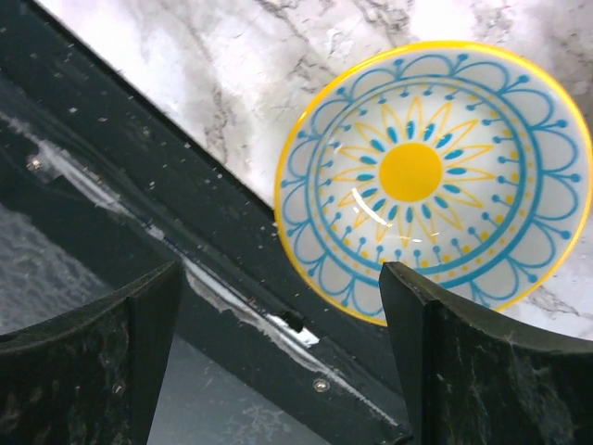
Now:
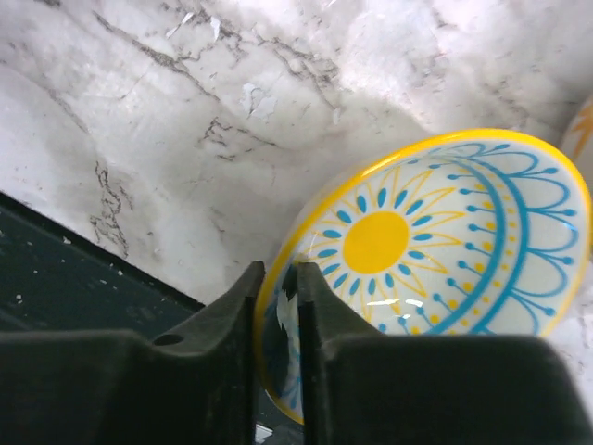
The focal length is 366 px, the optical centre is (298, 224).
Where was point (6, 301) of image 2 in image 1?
[143, 186]
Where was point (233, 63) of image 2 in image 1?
[321, 11]
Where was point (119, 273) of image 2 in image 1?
[219, 176]
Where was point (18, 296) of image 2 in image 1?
[152, 183]
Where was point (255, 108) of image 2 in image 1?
[335, 50]
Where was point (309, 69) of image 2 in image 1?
[384, 18]
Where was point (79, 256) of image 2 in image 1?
[193, 158]
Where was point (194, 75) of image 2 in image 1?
[291, 20]
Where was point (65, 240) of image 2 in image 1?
[186, 144]
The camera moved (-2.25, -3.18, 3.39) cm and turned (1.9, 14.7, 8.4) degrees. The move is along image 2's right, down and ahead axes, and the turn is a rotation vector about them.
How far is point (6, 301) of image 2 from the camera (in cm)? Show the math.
Same point in image 1: (143, 186)
Lens distortion: small
Corrected for the turn = (143, 186) rotated by (-1.9, -14.7, -8.4) degrees = (13, 227)
Disparity in y = 227 - 301 = -74 px
Pixels from centre = 227 - 224 = 3 px
Depth = (focal length · move down - pixels from centre · move ahead) / disparity = (366 · (-3.18) - 3 · 3.39) / (-74) = (-1163.88 - 10.17) / (-74) = -1174.05 / (-74) = 15.9 cm
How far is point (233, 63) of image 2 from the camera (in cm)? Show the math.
Same point in image 1: (321, 11)
Lens distortion: small
Corrected for the turn = (321, 11) rotated by (-1.9, -14.7, -8.4) degrees = (196, 27)
Disparity in x = 196 - 233 = -37 px
Pixels from centre = 196 - 298 = -102 px
Depth = (focal length · move right - pixels from centre · move ahead) / disparity = (366 · (-2.25) - (-102) · 3.39) / (-37) = (-823.5 - (-345.78)) / (-37) = -477.72 / (-37) = 12.9 cm
